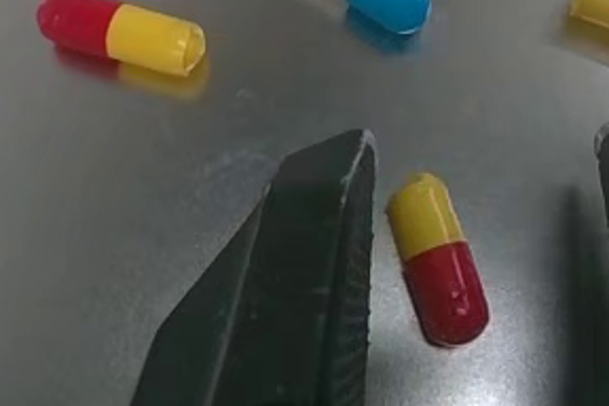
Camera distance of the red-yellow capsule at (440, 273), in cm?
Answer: About 10 centimeters.
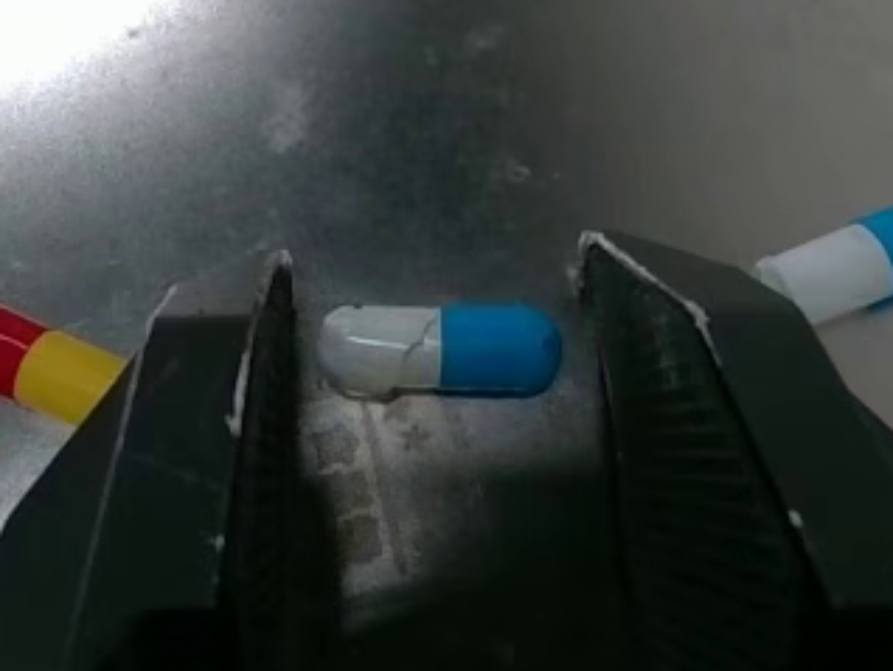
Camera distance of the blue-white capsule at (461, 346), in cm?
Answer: About 10 centimeters.
